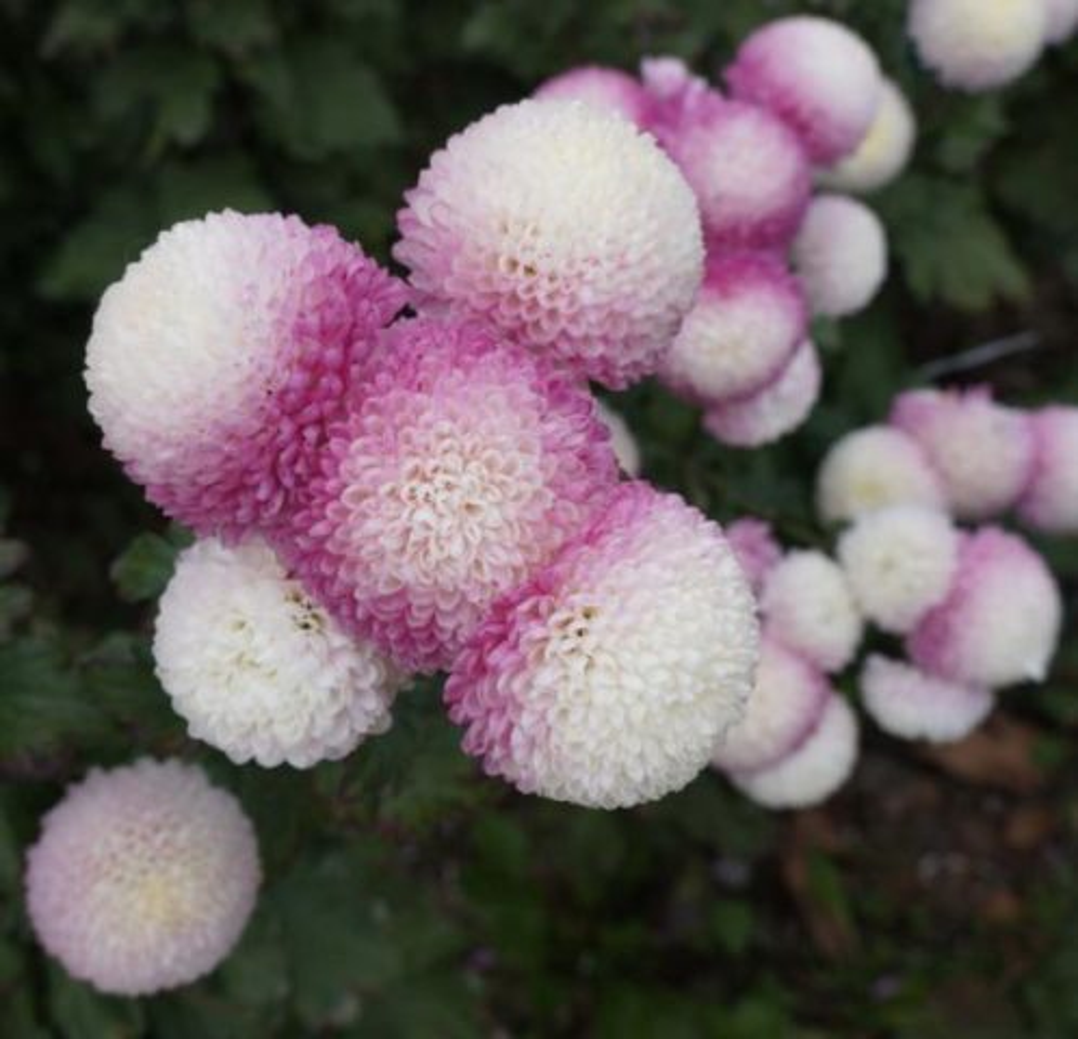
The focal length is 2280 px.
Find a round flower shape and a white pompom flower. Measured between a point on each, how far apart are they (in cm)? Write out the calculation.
Round flower shape: at (447, 488), depth: about 28.9 cm
White pompom flower: at (265, 661), depth: about 30.2 cm
Gap across the image: about 3.4 cm
Depth gap = 30.2 - 28.9 = 1.3 cm
Straight-line distance = sqrt(gap across the image^2 + depth gap^2) = sqrt(3.4^2 + 1.3^2) = 3.6 cm
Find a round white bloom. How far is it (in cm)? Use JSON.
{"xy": [559, 237], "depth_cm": 30.8}
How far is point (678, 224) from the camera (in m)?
0.314
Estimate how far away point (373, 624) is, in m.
0.299
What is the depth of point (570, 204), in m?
0.308
